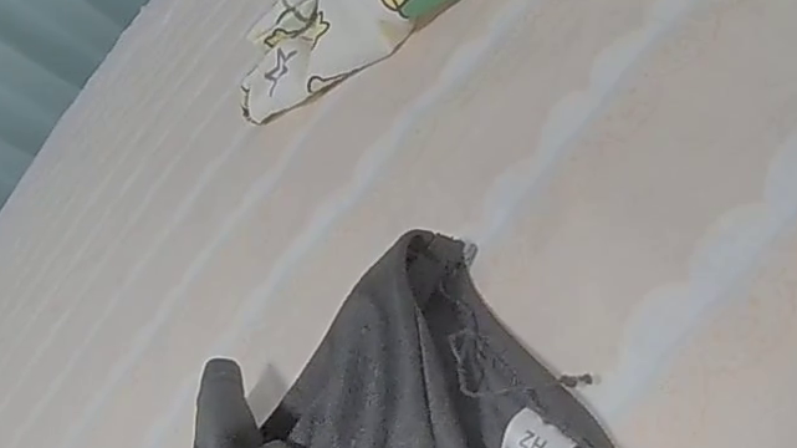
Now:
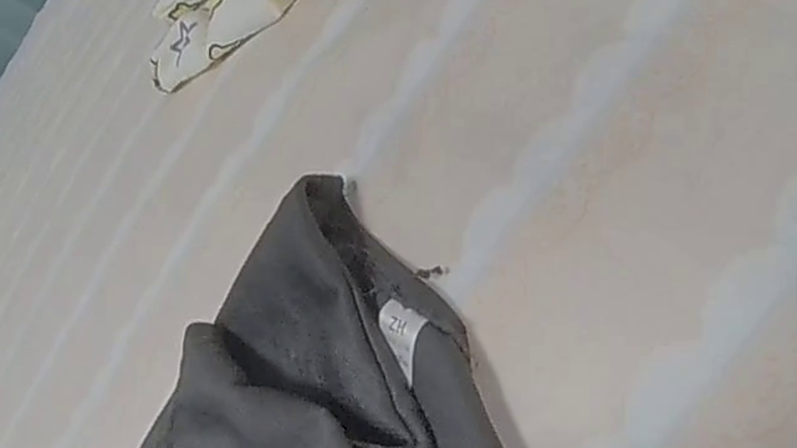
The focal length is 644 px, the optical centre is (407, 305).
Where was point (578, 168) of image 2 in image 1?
[777, 272]
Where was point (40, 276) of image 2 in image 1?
[98, 305]
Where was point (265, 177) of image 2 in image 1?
[366, 229]
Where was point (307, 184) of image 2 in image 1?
[413, 242]
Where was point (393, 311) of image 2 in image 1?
[528, 425]
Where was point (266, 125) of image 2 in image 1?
[370, 172]
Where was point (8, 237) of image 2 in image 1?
[70, 256]
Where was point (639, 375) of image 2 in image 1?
out of view
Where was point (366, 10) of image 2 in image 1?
[496, 54]
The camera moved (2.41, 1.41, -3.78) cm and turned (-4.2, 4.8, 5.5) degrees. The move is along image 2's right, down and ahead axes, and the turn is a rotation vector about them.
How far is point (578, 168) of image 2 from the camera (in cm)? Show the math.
Match in image 1: (777, 272)
Lens distortion: too large to triangulate
Depth by eye ≈ 18.4 cm
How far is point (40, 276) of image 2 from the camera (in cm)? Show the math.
Match in image 1: (98, 305)
Lens distortion: too large to triangulate
Depth by eye ≈ 46.0 cm
